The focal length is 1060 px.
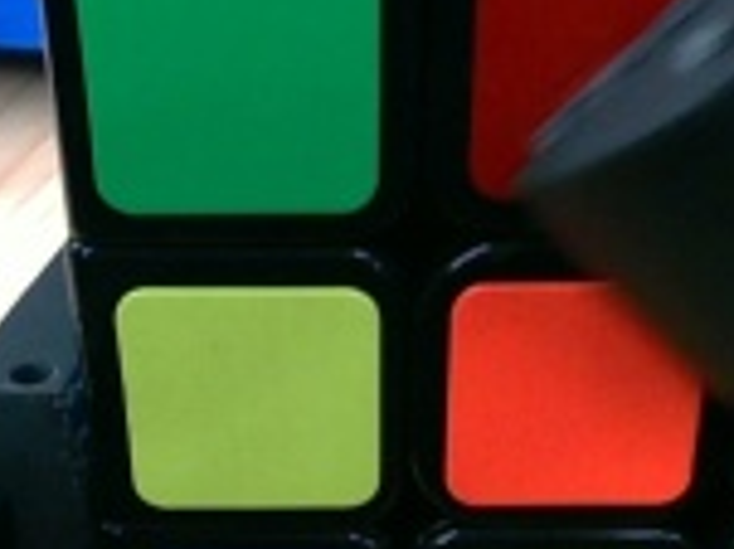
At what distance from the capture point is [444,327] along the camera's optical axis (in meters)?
0.068

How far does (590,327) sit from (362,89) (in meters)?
0.021

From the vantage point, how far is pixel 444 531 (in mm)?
73

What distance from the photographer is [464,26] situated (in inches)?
2.40

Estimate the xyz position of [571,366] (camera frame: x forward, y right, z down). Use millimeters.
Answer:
(68, 13, 6)

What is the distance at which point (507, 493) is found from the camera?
72mm

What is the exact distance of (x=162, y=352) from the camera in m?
0.069

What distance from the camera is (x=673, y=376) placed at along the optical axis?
0.068 m

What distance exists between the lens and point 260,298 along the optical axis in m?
0.068

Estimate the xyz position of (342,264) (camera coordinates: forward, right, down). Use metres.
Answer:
(0.067, -0.001, -0.001)

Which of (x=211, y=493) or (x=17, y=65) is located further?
(x=17, y=65)

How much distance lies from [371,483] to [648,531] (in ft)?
0.063

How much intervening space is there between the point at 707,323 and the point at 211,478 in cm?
3.5

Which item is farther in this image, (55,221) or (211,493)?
(55,221)

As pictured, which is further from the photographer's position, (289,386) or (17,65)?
(17,65)

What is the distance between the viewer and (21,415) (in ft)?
0.238

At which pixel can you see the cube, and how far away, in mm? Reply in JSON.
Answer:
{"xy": [507, 332], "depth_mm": 67}

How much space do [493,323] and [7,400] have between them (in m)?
0.033
